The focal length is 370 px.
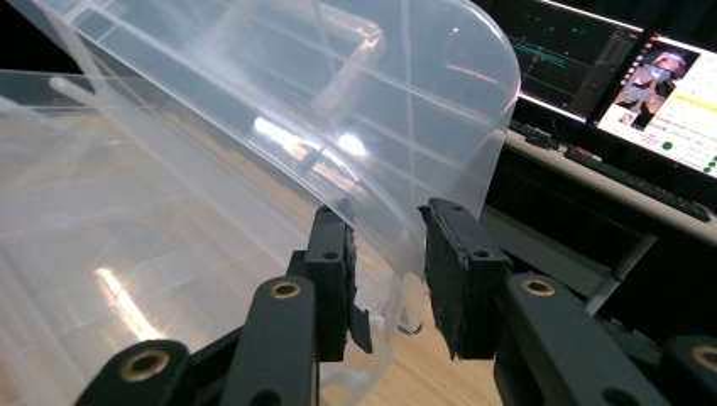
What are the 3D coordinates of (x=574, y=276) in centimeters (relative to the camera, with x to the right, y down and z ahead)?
(90.2, 30.1, 151.6)

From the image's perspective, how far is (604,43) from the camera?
1.35 m

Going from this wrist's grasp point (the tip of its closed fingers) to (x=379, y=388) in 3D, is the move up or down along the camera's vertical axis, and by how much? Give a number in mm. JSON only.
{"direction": "down", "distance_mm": 154}

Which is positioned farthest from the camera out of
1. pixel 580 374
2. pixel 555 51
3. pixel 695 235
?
pixel 555 51

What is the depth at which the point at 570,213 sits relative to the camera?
171.0 cm

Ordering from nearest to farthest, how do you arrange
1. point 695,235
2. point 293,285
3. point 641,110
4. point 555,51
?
point 293,285
point 695,235
point 641,110
point 555,51

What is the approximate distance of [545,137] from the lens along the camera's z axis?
52.43 inches

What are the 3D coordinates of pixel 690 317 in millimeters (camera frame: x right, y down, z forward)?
(1605, 544, 1755)

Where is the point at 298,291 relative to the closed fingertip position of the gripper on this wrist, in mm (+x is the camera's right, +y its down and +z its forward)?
(-20, 8, -43)

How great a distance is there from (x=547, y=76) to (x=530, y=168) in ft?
2.07

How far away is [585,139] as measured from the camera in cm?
144.3

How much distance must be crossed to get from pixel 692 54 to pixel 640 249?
689 millimetres

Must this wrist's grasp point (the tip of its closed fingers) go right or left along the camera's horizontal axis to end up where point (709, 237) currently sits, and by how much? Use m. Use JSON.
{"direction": "right", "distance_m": 0.883}

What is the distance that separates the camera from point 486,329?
76 millimetres

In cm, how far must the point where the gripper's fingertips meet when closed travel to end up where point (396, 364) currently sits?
28.1

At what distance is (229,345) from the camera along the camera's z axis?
6.5cm

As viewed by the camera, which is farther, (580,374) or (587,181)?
(587,181)

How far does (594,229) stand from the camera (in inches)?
66.43

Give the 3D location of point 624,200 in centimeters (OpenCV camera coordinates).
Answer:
(70.7, -1.0, 96.1)

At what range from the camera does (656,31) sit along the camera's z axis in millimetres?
1263

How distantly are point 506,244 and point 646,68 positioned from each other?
32.42 inches

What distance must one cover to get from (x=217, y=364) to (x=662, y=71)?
169.3cm

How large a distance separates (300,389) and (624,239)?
1.91m

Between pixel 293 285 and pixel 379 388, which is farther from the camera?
pixel 379 388

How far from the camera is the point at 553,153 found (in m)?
1.19

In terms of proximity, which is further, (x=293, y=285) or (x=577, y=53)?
(x=577, y=53)

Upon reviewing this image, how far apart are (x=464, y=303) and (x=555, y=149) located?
137.2cm
